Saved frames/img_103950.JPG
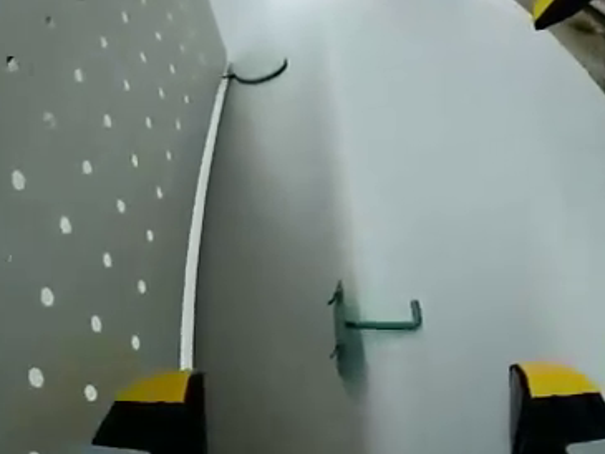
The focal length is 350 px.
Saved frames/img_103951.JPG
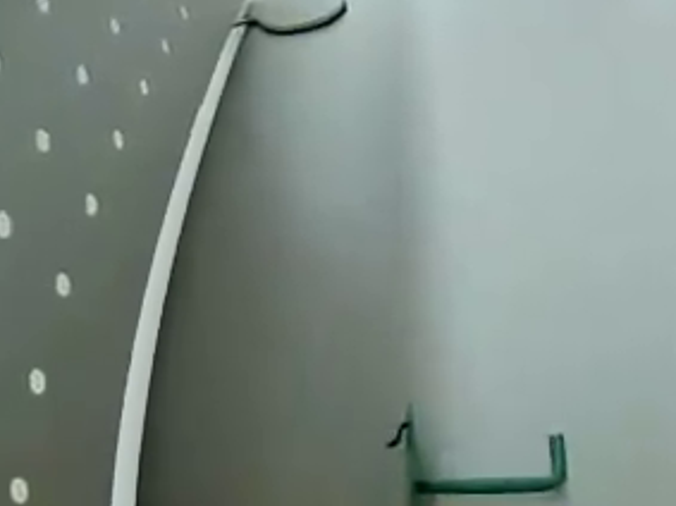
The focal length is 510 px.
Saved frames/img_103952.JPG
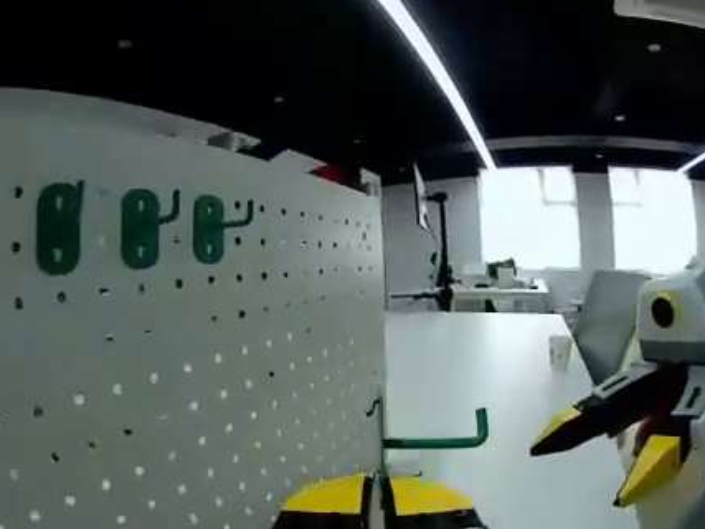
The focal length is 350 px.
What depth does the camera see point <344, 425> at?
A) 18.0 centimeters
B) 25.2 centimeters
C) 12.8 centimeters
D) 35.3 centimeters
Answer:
D
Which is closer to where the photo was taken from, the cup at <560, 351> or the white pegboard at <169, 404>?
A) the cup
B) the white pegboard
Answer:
B
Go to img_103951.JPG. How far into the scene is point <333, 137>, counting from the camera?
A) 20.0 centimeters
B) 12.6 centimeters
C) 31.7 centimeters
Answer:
A
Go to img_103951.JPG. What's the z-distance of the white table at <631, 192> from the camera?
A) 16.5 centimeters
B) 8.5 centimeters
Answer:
A
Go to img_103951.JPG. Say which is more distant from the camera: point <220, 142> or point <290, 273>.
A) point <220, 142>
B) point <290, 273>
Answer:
A
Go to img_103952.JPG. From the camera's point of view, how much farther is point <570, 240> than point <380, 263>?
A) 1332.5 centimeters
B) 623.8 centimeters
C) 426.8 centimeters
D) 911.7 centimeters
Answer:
C
